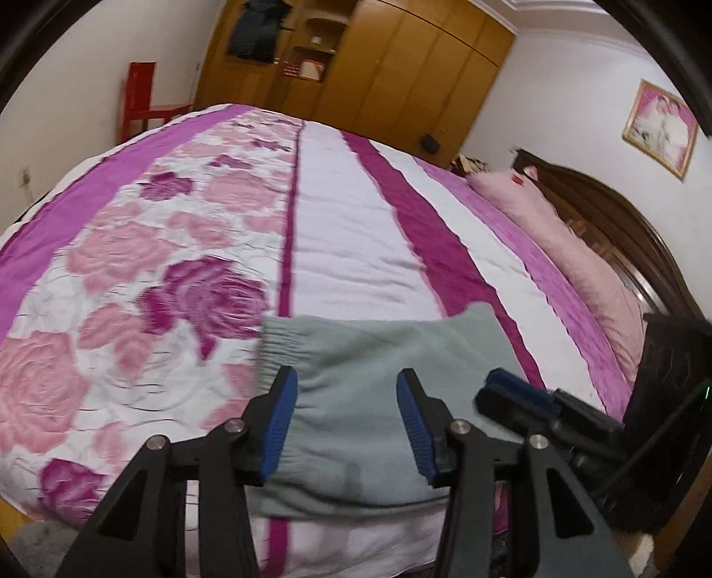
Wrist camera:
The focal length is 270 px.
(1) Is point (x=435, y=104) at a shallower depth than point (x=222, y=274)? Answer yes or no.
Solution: No
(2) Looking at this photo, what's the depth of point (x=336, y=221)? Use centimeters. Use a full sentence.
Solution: Point (x=336, y=221) is at a depth of 42.2 cm.
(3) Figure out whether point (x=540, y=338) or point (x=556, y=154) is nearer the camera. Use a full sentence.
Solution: Between point (x=556, y=154) and point (x=540, y=338), the one more in the foreground is point (x=540, y=338).
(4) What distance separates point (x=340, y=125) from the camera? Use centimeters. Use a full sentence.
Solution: Along the camera's viewing axis, point (x=340, y=125) is 232.9 cm out.
